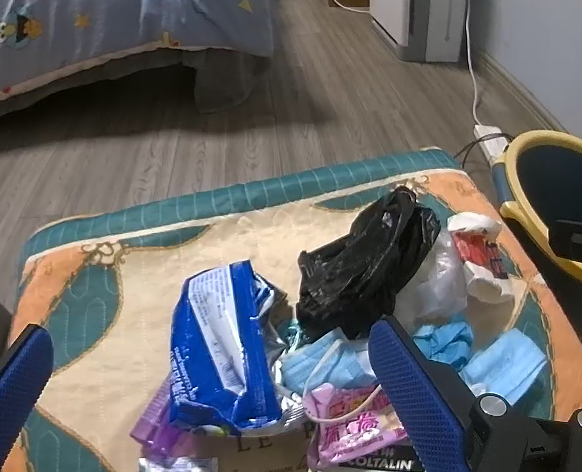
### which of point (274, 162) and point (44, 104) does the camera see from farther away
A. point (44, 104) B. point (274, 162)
A

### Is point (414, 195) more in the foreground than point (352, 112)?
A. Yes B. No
A

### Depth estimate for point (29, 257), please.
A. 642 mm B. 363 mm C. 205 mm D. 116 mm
B

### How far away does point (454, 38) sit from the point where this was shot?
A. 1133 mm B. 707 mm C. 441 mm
A

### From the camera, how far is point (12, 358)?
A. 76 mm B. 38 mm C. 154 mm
A

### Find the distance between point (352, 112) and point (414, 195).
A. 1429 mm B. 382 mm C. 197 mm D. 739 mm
D

